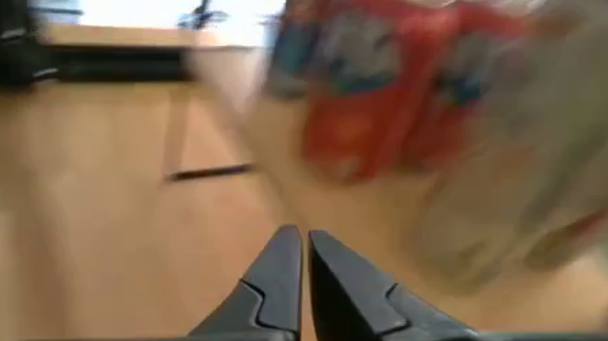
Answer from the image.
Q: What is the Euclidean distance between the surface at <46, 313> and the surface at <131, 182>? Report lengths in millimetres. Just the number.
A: 163
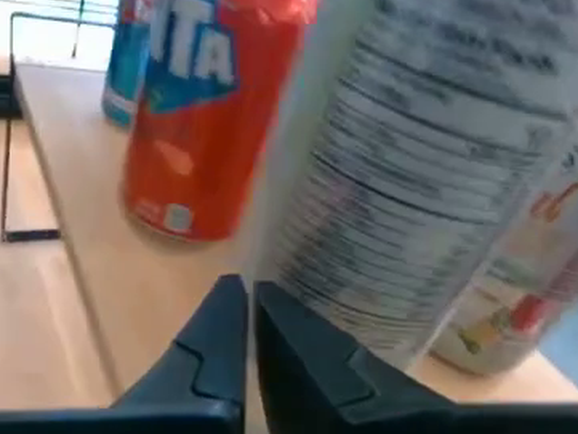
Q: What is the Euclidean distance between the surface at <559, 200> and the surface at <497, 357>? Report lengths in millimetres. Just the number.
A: 74
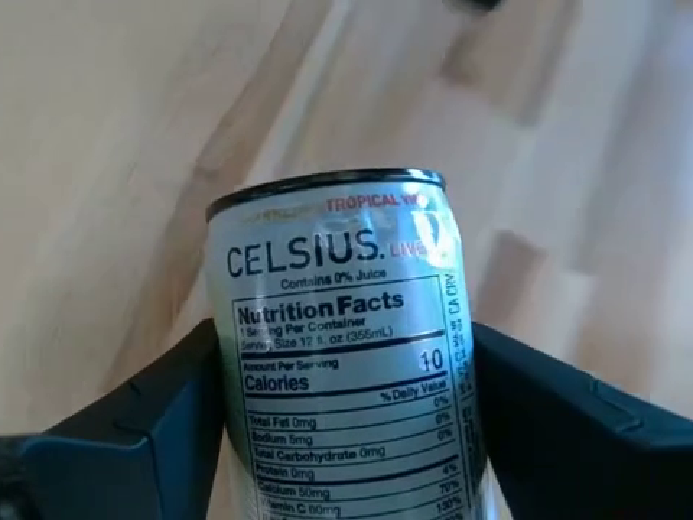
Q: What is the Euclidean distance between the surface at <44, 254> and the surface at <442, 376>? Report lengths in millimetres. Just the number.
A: 109
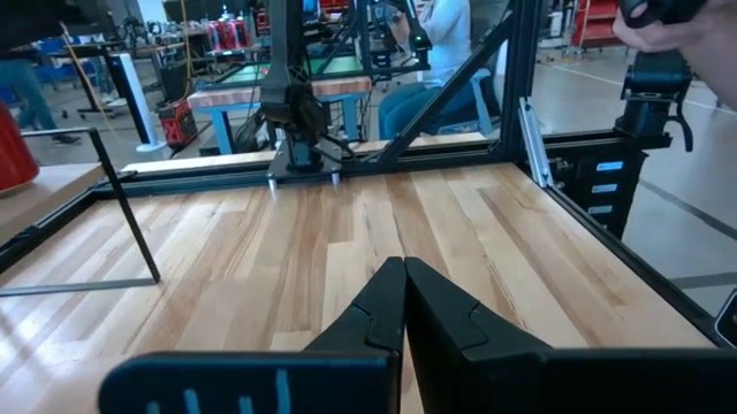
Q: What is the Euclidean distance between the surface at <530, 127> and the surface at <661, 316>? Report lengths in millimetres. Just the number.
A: 354
